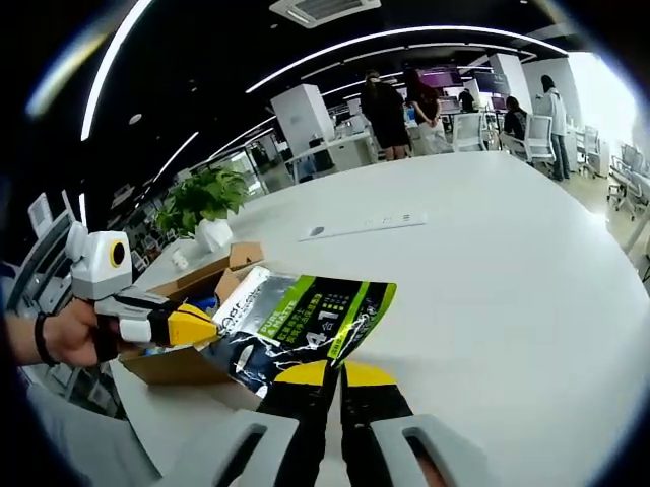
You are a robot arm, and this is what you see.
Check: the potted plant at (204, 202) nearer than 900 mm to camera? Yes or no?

Yes

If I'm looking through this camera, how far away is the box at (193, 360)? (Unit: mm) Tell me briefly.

Roughly 212 mm from the viewpoint.

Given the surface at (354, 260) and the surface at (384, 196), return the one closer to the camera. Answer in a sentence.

The surface at (354, 260) is closer.

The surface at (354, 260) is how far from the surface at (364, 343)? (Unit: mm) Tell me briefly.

About 167 mm, straight-line.

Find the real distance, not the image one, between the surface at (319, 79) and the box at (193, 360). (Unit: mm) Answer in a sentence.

They're about 6589 mm apart.

